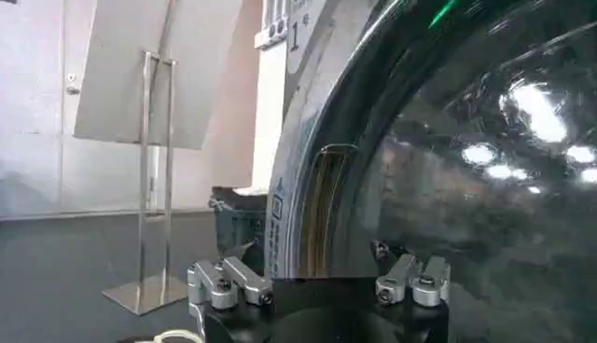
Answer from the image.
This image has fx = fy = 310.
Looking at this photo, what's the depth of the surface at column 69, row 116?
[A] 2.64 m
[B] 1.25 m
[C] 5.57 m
[A] 2.64 m
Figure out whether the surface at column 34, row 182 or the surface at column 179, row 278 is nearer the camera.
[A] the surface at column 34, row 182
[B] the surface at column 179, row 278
[B] the surface at column 179, row 278
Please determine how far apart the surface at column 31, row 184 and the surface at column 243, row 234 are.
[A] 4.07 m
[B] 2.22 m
[B] 2.22 m
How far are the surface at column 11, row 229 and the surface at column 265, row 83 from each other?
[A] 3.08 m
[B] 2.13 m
[B] 2.13 m
